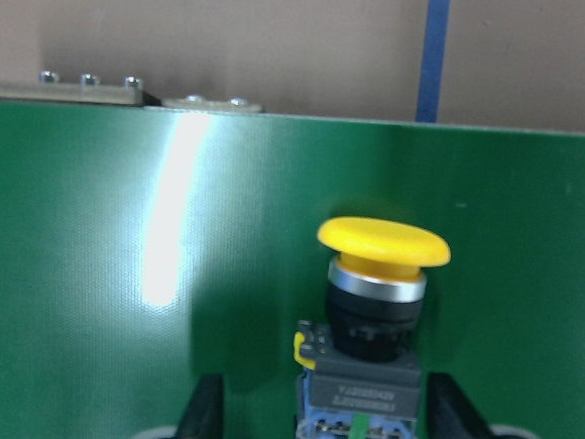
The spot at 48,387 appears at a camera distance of 6.6 in.
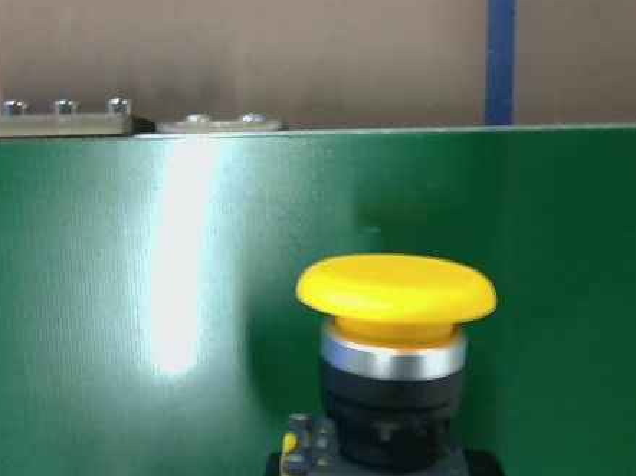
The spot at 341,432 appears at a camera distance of 5.3 in.
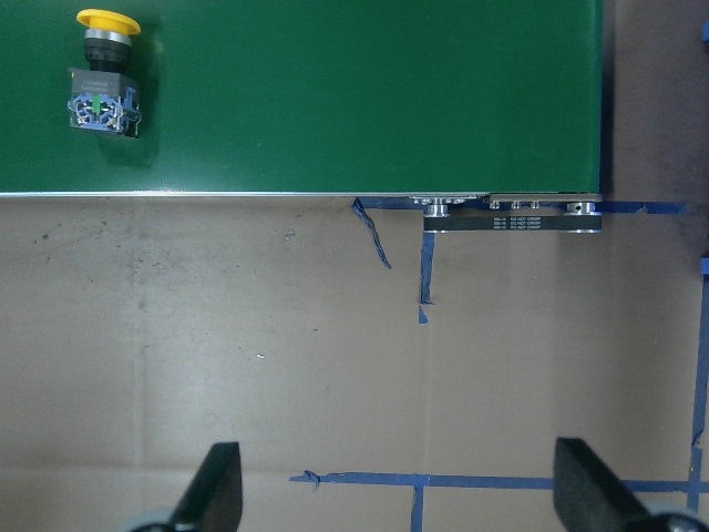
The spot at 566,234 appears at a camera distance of 17.0 in.
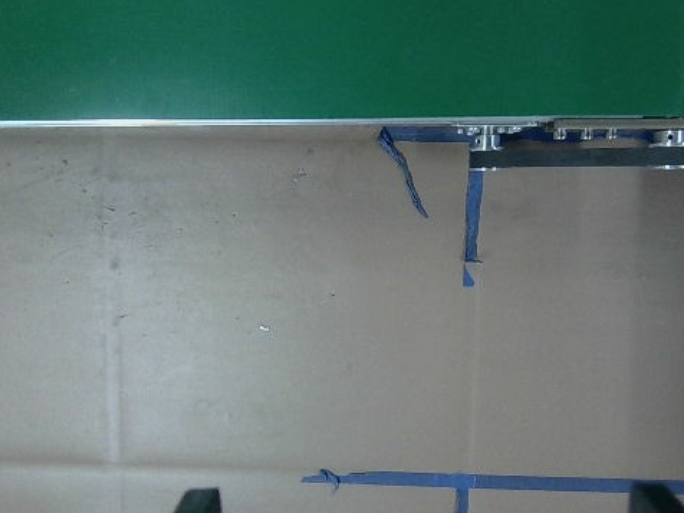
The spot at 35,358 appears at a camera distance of 18.9 in.
